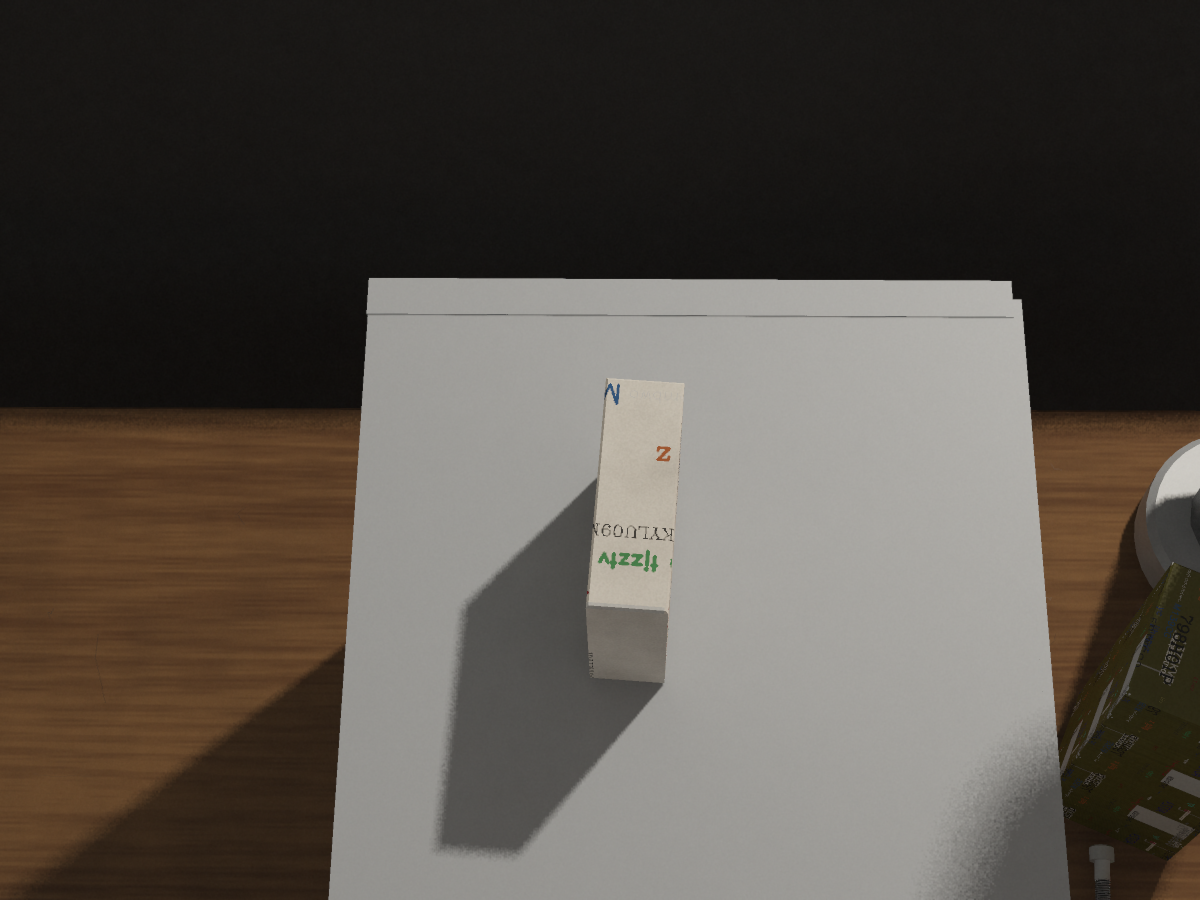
Q: need distance the surface at (810,110) to the box located at (634,530)
(in millimetres) Digits only.
A: 465
Q: need distance the surface at (1121,512) to the bolt located at (1102,869)
(in millimetres) Digits only.
A: 202
Q: need distance the surface at (1199,485) to the surface at (660,892)
(in millimetres) Digits only.
A: 502
Q: need distance the surface at (558,862) to the surface at (49,130)
(in millimetres) Digits only.
A: 582
Q: What's the depth to the bolt located at (1102,869)? (in millimetres) Digits only.
A: 1009
Q: So how far away from us is the surface at (1199,485) in this picture? (in millimetres) Digits only.
A: 1066
Q: Where along the depth axis is the surface at (810,110), counting from the camera? (in millimetres) Digits only.
A: 1061
